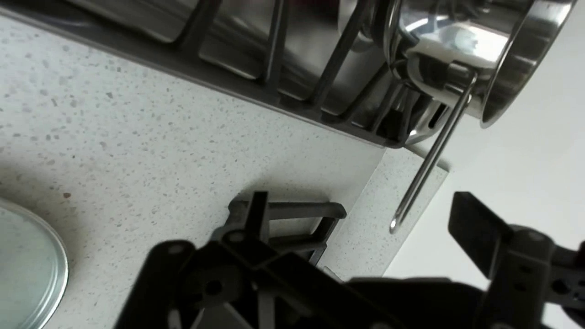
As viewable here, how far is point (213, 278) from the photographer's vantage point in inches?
4.49

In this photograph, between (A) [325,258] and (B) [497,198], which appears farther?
(A) [325,258]

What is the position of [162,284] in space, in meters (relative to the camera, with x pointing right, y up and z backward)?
(-0.036, -0.032, -0.090)

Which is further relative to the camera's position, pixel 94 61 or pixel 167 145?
pixel 167 145

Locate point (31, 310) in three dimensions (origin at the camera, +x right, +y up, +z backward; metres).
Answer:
(-0.183, -0.101, -0.233)

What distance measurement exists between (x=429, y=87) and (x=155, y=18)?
222 mm

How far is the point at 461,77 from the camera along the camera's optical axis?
260 mm

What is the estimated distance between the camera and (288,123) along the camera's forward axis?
34.0 cm

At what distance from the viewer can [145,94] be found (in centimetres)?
21.6

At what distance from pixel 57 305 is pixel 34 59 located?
173mm

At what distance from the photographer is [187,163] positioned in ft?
0.89

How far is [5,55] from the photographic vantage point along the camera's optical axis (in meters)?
0.16

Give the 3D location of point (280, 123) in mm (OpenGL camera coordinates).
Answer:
(-14, 41, -331)

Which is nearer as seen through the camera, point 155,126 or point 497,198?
point 155,126

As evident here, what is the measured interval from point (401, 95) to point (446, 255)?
25.9 cm

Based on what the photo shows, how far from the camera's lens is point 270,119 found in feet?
1.04

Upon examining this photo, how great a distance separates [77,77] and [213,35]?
0.286ft

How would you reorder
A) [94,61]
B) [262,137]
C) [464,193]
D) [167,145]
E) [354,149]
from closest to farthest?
[464,193] → [94,61] → [167,145] → [262,137] → [354,149]

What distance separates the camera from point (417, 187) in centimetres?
22.5

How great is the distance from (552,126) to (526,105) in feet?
0.14

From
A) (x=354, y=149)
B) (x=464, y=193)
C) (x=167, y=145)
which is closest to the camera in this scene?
(x=464, y=193)

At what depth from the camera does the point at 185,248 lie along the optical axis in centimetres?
10.6

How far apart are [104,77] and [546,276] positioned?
22.0cm
